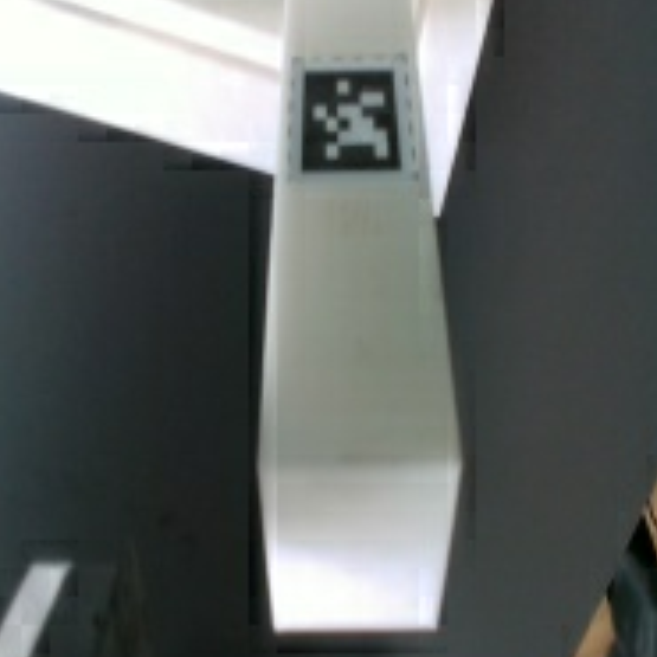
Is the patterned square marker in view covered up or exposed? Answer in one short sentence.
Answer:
The marker is fully exposed.
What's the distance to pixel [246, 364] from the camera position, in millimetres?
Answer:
266 millimeters
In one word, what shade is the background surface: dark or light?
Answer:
Dark
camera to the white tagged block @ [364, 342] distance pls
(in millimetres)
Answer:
91 millimeters
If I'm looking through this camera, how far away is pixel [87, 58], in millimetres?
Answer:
182 millimeters
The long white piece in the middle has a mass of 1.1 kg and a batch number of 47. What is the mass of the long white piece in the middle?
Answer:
1.1 kg
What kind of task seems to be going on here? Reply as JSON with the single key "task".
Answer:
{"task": "handling or assembling white parts"}
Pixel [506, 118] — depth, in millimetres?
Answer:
225 millimeters
